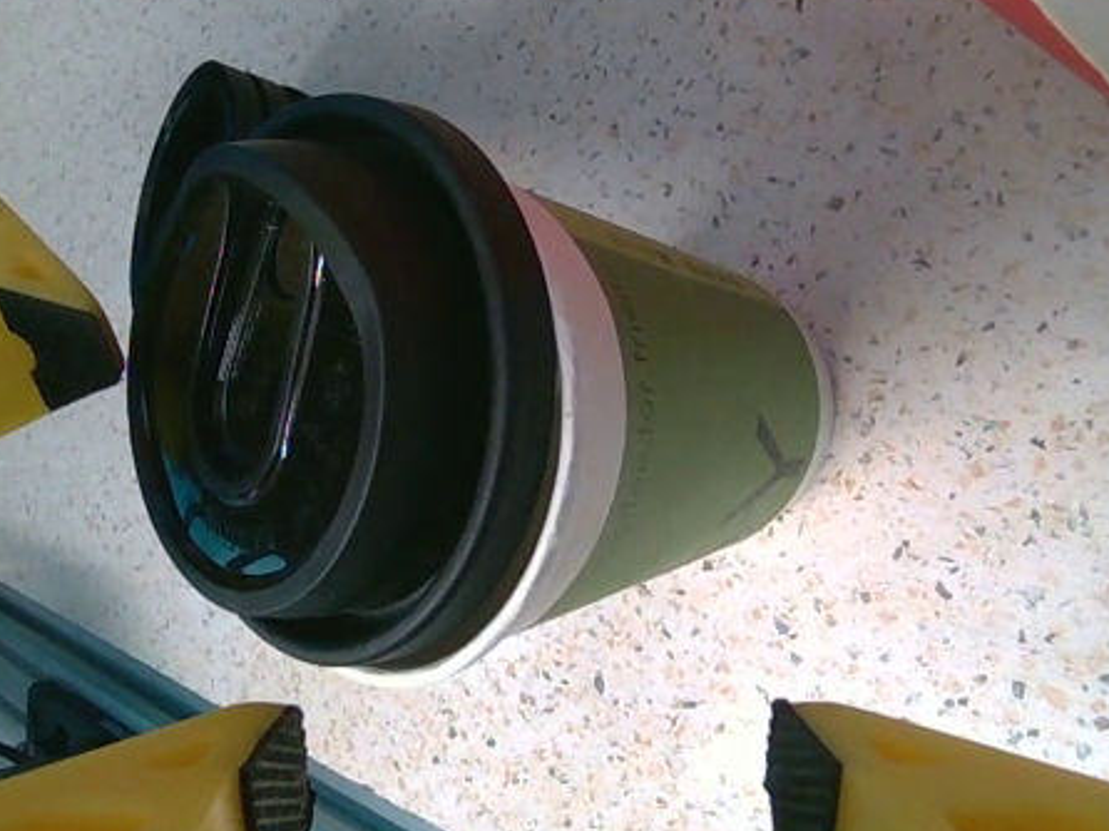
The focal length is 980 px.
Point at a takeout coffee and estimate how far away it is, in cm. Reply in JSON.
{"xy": [468, 391], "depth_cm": 12.8}
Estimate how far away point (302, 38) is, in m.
0.361
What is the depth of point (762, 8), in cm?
23.1
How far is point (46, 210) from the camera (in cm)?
52.1
